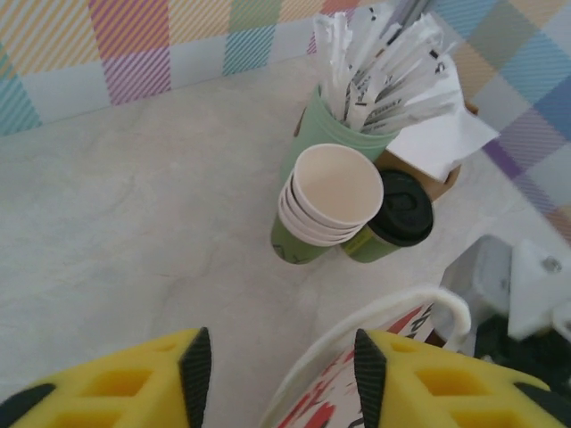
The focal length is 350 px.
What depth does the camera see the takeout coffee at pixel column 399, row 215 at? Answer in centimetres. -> 36.9
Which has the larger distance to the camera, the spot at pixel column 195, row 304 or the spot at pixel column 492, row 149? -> spot at pixel column 492, row 149
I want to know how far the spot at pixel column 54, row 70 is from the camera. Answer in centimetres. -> 39.5
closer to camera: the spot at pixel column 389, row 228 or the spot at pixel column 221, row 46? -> spot at pixel column 389, row 228
